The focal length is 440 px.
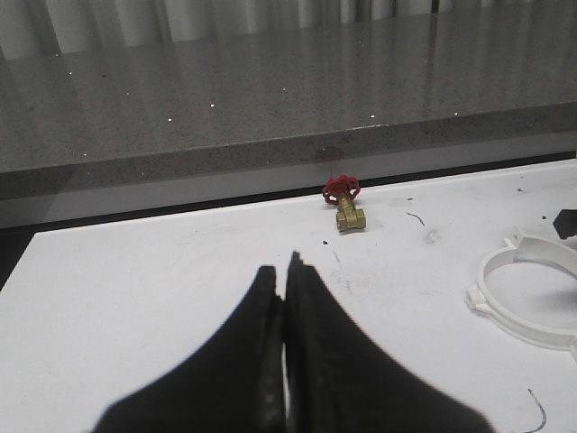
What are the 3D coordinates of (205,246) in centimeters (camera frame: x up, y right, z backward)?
(-6.3, -10.6, -55.8)

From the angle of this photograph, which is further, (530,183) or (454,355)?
(530,183)

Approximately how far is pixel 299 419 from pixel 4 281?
0.57 meters

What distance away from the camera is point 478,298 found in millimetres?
433

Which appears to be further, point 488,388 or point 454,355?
point 454,355

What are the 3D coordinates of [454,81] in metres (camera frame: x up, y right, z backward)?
(0.182, 0.262, -0.705)

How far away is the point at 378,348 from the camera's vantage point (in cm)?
8.0

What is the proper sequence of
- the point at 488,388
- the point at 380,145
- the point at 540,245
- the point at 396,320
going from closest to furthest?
the point at 488,388 < the point at 396,320 < the point at 540,245 < the point at 380,145

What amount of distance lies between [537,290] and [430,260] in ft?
0.35

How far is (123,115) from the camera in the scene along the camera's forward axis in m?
0.70

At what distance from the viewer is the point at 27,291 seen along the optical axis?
51.4 centimetres

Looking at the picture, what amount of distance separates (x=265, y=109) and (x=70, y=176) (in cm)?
28.7

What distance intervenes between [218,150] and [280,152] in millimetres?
83

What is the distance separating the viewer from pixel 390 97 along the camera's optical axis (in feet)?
2.21

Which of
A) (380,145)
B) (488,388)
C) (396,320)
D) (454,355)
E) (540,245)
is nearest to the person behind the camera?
(488,388)

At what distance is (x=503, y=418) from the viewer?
0.34 meters

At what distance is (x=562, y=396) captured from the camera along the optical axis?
355mm

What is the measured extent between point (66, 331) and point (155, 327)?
93 millimetres

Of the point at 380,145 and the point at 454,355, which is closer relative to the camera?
the point at 454,355

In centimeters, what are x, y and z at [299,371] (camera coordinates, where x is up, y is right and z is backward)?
(-3.4, 0.2, -8.5)

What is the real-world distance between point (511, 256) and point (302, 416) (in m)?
0.47

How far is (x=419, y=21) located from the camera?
3.538ft

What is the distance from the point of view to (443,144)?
62.0 centimetres
